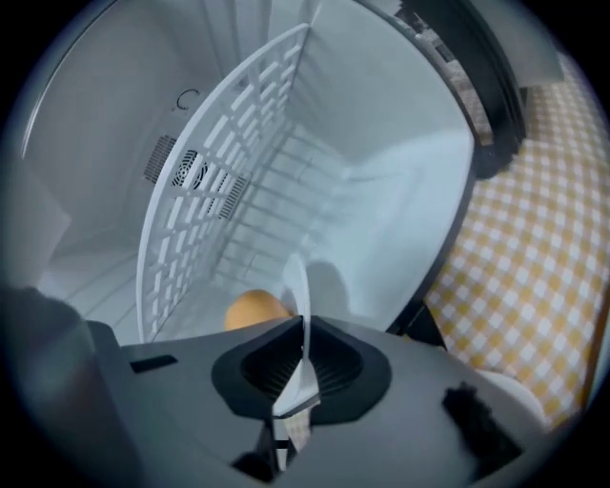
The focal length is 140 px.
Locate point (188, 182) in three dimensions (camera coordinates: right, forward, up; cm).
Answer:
(-9.0, 8.7, 4.6)

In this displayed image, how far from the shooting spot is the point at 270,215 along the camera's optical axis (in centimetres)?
24.3

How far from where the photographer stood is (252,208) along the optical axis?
0.232 metres

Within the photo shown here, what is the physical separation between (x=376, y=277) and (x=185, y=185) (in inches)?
6.78

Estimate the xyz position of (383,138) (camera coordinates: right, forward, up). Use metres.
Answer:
(0.097, 0.145, 0.131)

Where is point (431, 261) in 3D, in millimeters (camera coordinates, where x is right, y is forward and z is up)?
(87, 82, -13)

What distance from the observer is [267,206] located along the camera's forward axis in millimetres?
237

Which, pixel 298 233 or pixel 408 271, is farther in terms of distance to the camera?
pixel 298 233

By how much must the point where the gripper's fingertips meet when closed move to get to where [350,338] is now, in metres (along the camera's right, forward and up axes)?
(0.030, -0.040, 0.002)

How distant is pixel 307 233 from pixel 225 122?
207mm

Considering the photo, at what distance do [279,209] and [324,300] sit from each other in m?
0.165

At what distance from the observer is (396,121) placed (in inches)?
4.34

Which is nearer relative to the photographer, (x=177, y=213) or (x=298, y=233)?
(x=177, y=213)

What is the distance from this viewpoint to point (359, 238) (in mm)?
157

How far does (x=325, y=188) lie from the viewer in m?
0.248

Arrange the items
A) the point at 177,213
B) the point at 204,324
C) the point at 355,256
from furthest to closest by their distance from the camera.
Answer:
the point at 204,324
the point at 355,256
the point at 177,213

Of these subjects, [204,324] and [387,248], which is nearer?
[387,248]

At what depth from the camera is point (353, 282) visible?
0.443 ft

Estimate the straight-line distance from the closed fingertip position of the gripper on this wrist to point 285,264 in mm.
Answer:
170

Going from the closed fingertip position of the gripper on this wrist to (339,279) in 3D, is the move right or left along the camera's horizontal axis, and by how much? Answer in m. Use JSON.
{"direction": "right", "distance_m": 0.044}

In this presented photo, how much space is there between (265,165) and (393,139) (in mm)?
190

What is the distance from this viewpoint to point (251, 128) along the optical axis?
13.2 cm

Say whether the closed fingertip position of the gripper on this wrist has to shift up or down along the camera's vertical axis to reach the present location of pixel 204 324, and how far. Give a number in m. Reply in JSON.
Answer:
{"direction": "down", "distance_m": 0.067}

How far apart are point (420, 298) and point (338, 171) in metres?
0.232

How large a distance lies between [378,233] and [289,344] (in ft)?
0.410

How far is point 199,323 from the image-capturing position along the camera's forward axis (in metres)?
0.165

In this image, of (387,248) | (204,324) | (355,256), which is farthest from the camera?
(204,324)
